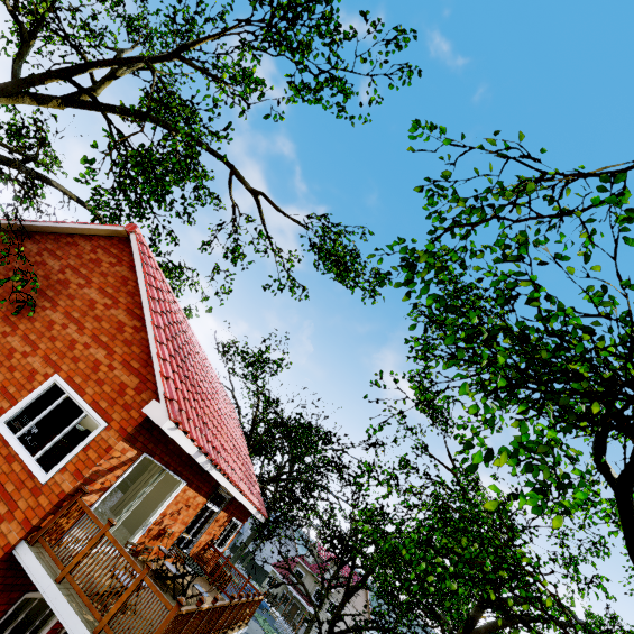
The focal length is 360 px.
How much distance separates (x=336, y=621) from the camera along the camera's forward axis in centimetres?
2186

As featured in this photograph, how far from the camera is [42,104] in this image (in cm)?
1164

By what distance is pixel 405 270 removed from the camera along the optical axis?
455 centimetres

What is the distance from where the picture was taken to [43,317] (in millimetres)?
9310

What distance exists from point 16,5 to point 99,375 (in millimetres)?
12874

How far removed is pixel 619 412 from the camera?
4627mm

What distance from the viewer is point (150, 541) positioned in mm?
10607

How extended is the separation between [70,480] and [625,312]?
9.28 metres

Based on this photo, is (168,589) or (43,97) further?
(43,97)

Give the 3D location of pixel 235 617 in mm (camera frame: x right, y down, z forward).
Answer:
(-2372, 8670, 10776)

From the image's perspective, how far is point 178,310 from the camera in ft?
43.6

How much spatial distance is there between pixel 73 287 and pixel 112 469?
517 centimetres

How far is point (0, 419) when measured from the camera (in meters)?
7.71

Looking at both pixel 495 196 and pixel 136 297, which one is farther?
pixel 136 297

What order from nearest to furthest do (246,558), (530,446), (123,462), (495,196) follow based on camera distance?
(530,446) < (495,196) < (123,462) < (246,558)

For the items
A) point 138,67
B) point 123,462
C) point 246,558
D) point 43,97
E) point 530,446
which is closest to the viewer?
point 530,446

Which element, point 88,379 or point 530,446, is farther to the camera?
point 88,379

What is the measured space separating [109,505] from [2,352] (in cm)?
677

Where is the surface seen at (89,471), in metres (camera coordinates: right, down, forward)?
(-4.38, 2.96, 7.07)

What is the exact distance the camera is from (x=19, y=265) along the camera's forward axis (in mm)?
10448

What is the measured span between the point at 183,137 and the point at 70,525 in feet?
30.0

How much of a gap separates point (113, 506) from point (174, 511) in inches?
110

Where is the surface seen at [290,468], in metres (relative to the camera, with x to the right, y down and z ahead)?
(-4.02, 22.40, 54.44)
